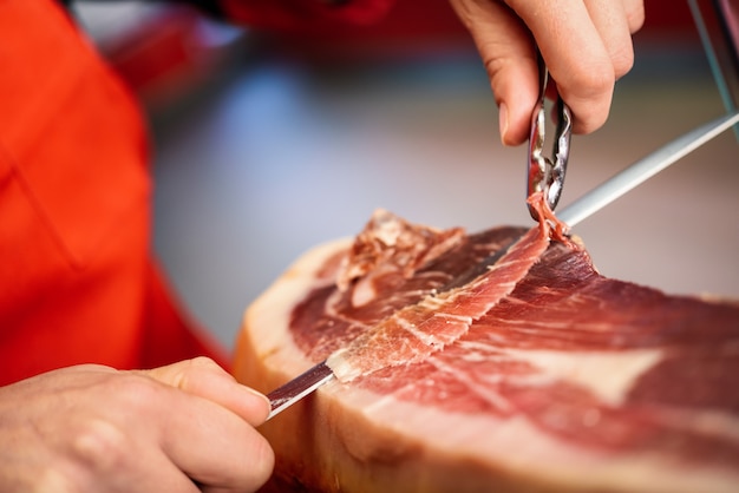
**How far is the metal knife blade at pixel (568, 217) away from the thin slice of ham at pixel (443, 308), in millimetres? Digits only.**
71

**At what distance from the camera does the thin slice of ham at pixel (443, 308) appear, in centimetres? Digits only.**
47.0

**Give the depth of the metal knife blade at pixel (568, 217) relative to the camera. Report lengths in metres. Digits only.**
0.482

